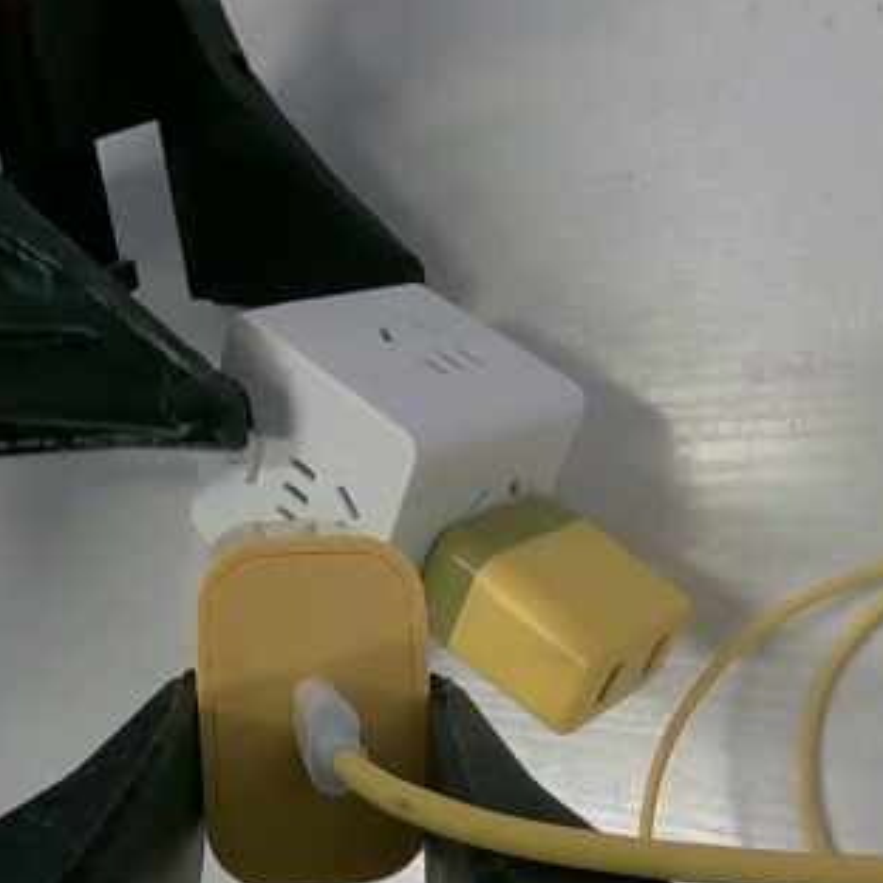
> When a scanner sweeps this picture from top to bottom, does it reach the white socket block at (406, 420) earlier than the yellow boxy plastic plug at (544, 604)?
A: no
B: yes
B
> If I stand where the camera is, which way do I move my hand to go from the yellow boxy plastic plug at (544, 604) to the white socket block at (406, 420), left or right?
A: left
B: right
A
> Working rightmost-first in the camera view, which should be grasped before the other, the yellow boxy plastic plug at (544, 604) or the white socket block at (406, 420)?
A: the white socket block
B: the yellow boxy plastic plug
B
